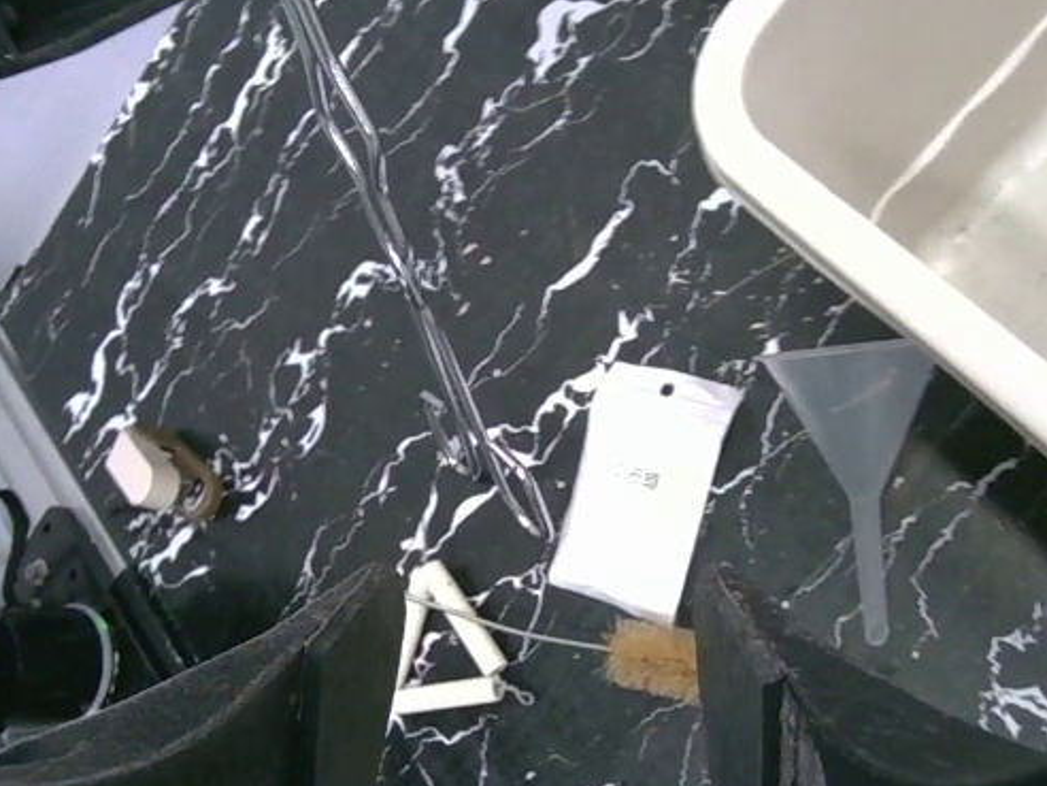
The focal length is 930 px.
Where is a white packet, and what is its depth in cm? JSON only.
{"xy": [660, 412], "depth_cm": 36.1}
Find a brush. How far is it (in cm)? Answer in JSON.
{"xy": [647, 648], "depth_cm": 35.5}
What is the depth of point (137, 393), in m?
0.526
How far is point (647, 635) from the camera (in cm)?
35.6
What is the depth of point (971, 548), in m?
0.307
